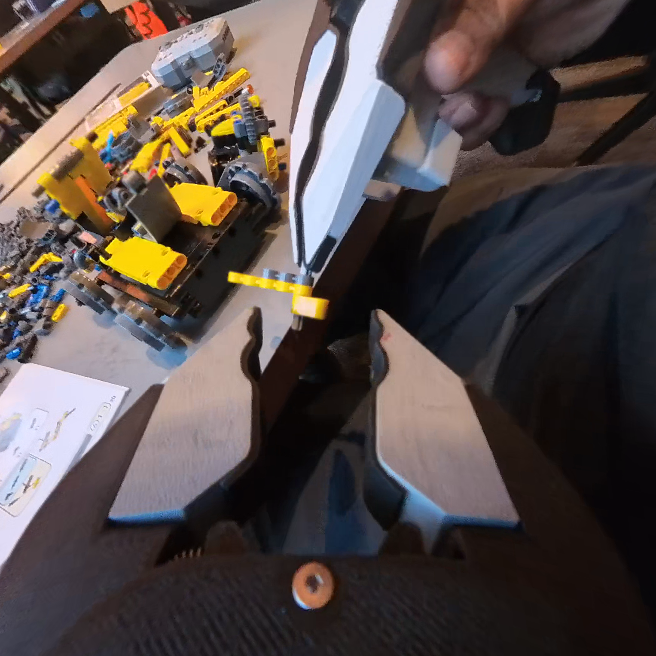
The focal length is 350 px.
Query: Report the depth value at the beam at pixel <270, 284>. Write numbers in words.
Result: fifteen centimetres
Query: Report the depth value at the shiny metal screw at pixel <312, 588>. Write numbers in words.
Result: five centimetres
Query: Report the depth value at point <334, 359>. Write numbers in words.
Result: twenty-three centimetres
